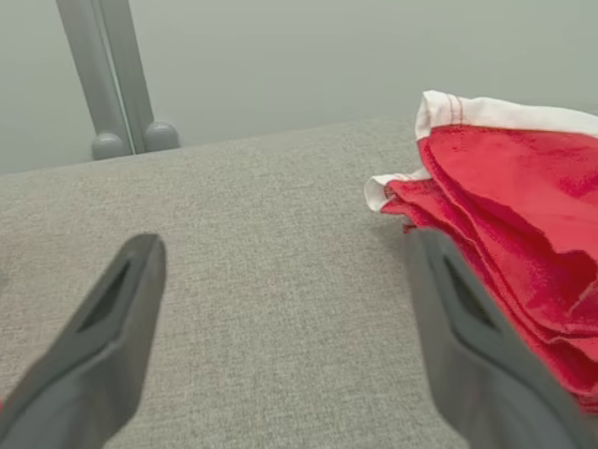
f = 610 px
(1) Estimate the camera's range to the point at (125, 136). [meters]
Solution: 0.739 m or so.
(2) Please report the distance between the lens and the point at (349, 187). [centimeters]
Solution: Approximately 36.4 cm.
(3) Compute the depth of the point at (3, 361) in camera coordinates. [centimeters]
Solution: That's 25.9 cm.
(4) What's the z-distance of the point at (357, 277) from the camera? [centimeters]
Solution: 29.6 cm, roughly.
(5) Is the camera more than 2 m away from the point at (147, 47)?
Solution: no
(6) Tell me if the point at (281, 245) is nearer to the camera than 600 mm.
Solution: yes
